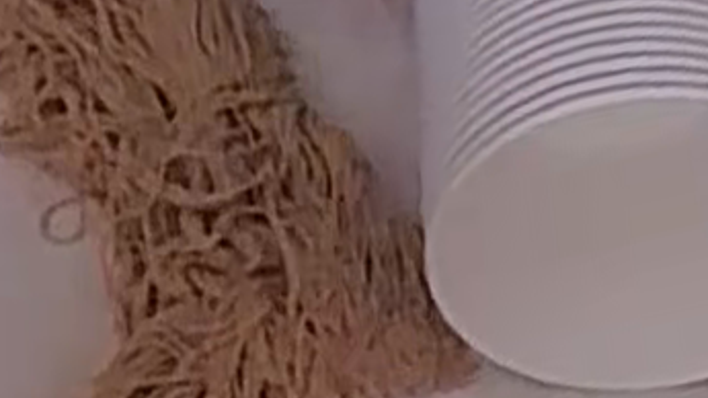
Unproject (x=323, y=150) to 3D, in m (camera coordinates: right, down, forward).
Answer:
(-0.014, -0.022, 0.710)

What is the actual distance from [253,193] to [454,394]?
118 millimetres

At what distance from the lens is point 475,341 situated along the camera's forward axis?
2.150 ft

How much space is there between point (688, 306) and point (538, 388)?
0.267 feet

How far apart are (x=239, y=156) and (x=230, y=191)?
1.9cm

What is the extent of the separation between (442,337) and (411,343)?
0.045ft

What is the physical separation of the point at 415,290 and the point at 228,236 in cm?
8.0

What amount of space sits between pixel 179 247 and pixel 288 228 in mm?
45

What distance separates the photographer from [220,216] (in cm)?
65.6

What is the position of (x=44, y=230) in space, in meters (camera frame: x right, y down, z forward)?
(-0.139, 0.015, 0.725)

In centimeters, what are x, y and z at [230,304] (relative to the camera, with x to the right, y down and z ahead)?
(-4.8, 4.2, 62.7)

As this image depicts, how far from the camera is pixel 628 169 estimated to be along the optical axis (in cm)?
69.9

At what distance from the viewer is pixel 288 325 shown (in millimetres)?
628

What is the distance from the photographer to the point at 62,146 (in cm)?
72.5

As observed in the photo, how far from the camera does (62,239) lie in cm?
71.7

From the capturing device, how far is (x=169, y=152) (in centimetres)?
66.7

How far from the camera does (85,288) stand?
0.696 metres

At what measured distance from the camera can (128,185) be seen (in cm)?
68.2
